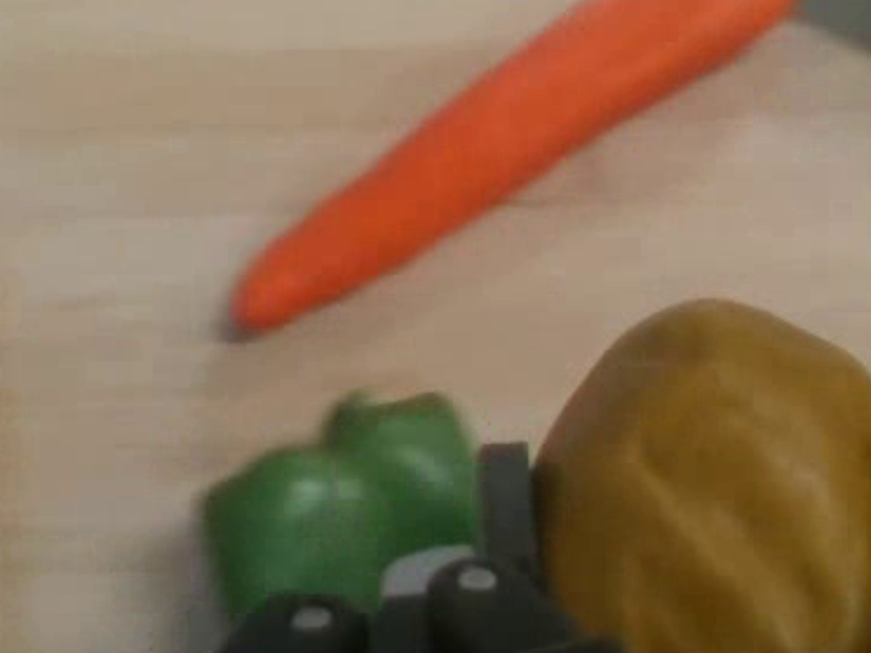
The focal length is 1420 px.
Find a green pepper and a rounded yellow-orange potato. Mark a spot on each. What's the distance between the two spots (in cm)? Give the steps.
Green pepper: at (320, 515), depth ≈ 31.6 cm
Rounded yellow-orange potato: at (712, 510), depth ≈ 16.5 cm
Gap in the image plane ≈ 6.5 cm
Depth gap = 31.6 - 16.5 = 15.1 cm
Distance = sqrt(gap in the image plane^2 + depth gap^2) = sqrt(6.5^2 + 15.1^2) = 16.4 cm
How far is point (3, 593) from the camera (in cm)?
36.1
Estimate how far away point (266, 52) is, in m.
0.407
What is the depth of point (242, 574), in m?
0.316
